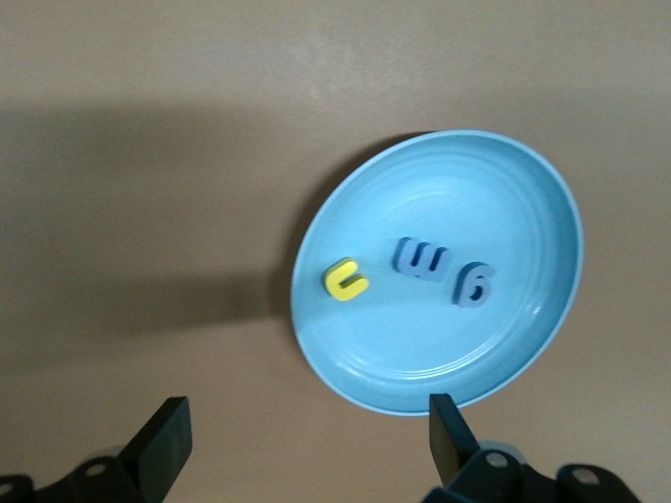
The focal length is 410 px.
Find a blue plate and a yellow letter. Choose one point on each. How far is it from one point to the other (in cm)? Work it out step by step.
Blue plate: at (523, 346), depth ≈ 29.6 cm
Yellow letter: at (344, 279), depth ≈ 26.3 cm
Difference in the image plane ≈ 14.2 cm
Depth difference = 29.6 - 26.3 = 3.3 cm
Straight-line distance = √(difference in the image plane² + depth difference²) = √(14.2² + 3.3²) = 14.6 cm
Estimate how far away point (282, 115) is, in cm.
22.7
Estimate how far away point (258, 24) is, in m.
0.21
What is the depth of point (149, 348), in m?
0.26
